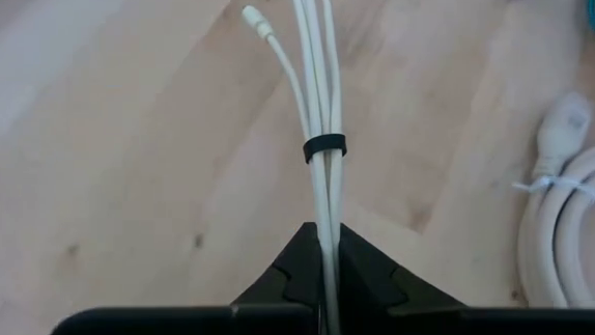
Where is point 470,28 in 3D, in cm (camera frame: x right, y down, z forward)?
(9.9, -7.9, 19.4)

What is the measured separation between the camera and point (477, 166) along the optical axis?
0.164m

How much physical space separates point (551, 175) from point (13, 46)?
0.851ft

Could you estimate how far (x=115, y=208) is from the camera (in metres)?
0.141

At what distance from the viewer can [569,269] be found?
5.19 inches

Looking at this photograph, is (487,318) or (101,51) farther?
(101,51)

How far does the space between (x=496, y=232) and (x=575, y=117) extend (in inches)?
2.85

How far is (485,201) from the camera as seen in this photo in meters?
0.158

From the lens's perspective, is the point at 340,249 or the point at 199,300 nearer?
the point at 340,249

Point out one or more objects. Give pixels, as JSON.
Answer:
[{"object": "black tie", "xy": [323, 146]}, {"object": "white cable", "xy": [321, 111]}]

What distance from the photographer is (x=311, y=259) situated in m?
0.078

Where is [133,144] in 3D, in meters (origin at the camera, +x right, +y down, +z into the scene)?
(-0.075, -0.010, 0.151)

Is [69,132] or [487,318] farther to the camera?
[69,132]

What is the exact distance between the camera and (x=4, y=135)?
0.147 m

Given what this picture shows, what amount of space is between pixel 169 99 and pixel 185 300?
92 mm

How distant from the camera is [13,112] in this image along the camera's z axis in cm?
15.1

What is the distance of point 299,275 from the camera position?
7.0cm

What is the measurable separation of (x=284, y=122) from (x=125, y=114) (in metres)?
0.075
